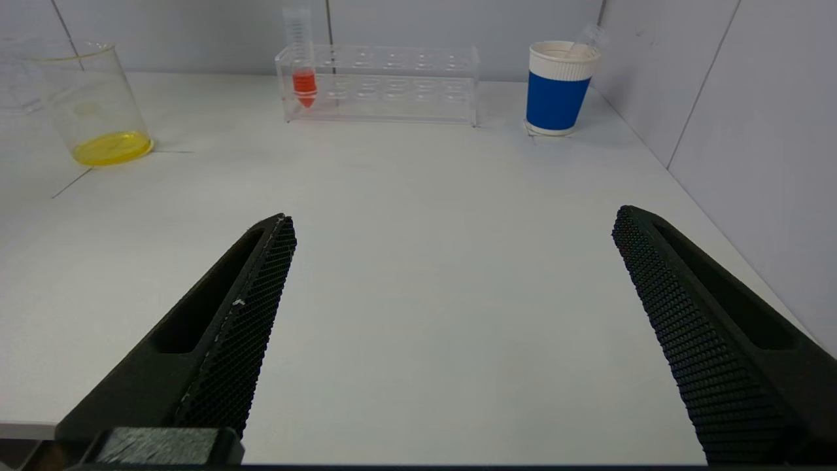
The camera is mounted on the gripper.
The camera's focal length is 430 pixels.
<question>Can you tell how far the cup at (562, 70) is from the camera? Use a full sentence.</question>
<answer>The distance between the camera and the cup at (562, 70) comes out to 17.8 inches.</answer>
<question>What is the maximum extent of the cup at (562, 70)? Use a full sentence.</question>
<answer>From one end to the other, the cup at (562, 70) is roughly 4.3 inches.</answer>
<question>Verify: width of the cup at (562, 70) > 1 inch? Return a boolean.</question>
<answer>True</answer>
